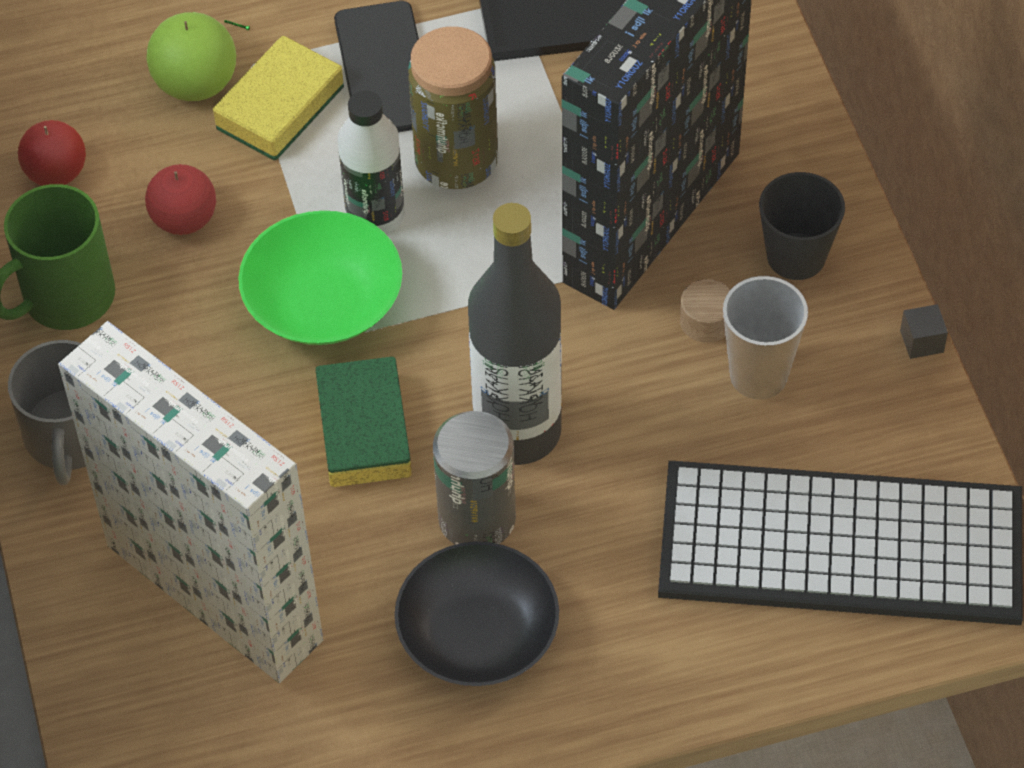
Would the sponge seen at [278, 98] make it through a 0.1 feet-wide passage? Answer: no
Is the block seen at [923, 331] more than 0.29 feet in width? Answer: no
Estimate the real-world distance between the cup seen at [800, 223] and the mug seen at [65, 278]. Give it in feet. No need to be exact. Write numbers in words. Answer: two feet
